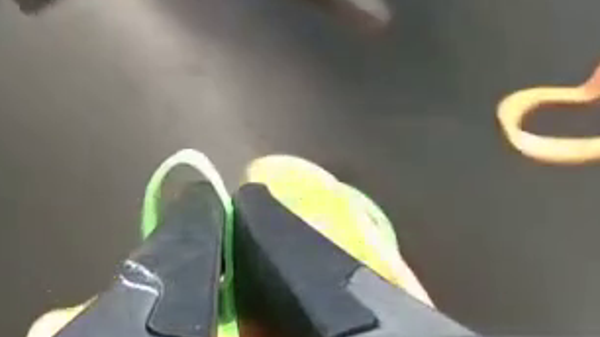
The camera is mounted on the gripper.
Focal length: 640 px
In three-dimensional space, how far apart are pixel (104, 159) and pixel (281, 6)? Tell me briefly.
Around 123 millimetres, point to point.
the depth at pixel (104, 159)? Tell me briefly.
Depth: 331 millimetres.
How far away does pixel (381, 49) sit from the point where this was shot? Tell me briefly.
Approximately 311 millimetres.
